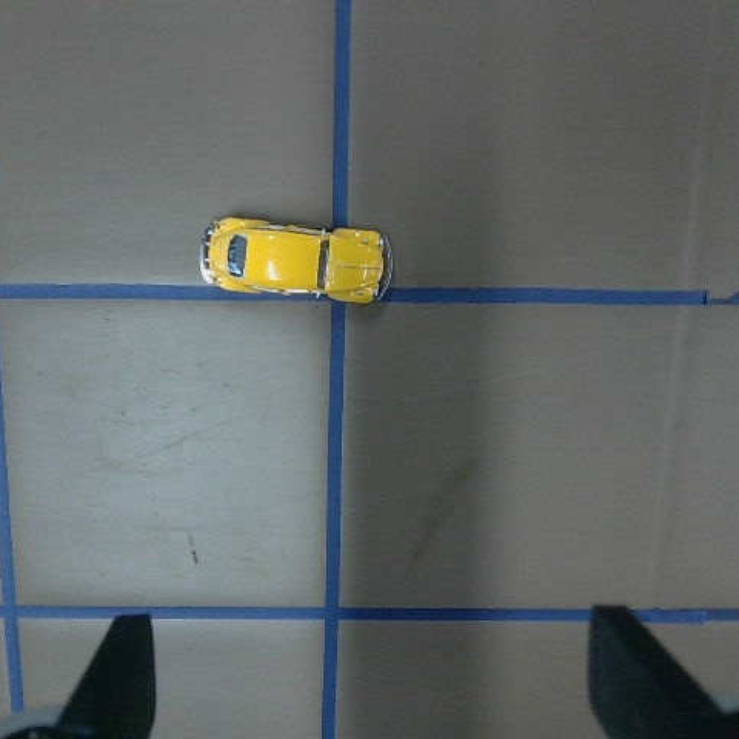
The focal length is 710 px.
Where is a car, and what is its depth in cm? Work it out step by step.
Location: (250, 254)
Edge pixels: (292, 294), (299, 226)
Apparent size = sqrt((299 - 292)^2 + (294 - 226)^2) = 68 px
Physical size ≈ 4.3 cm
Distance = focal length * physical size / apparent size = 710 * 4.3 / 68 = 44.9 cm
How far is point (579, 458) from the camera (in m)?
0.51
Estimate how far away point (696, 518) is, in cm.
52.1
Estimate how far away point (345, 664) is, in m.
0.54
